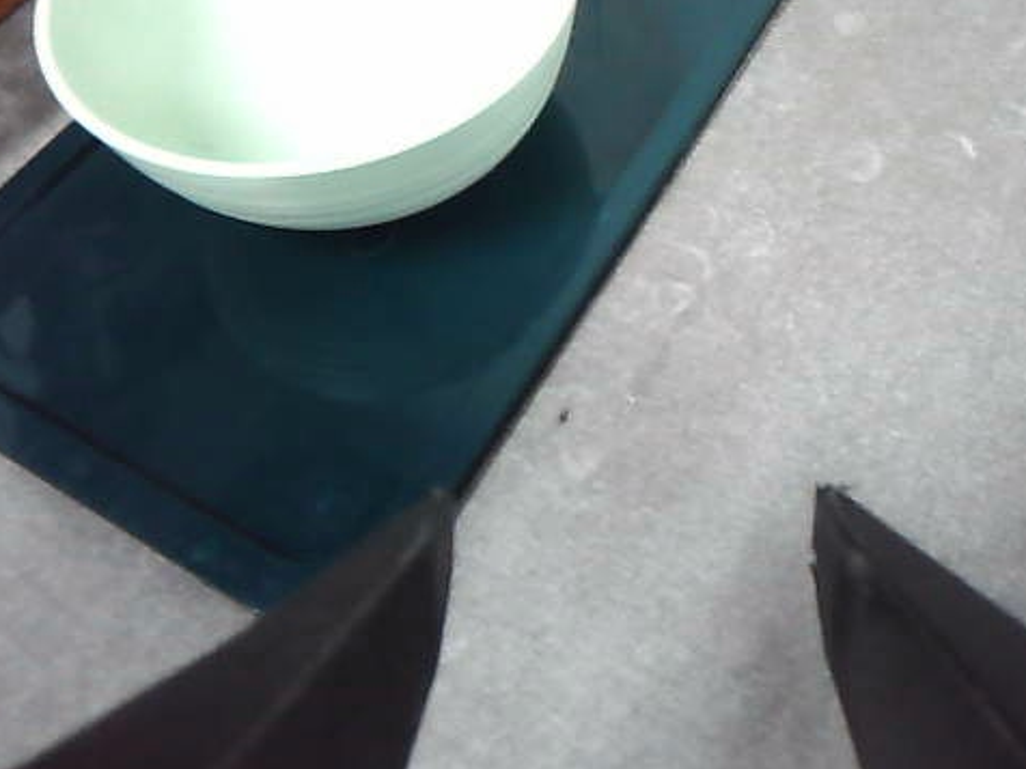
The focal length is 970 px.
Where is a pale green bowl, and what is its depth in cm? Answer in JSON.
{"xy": [313, 1], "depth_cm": 29.3}
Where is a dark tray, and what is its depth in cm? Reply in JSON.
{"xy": [179, 401], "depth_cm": 24.5}
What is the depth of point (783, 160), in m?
0.286
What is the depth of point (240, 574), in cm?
21.8
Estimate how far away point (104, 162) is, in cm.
28.5
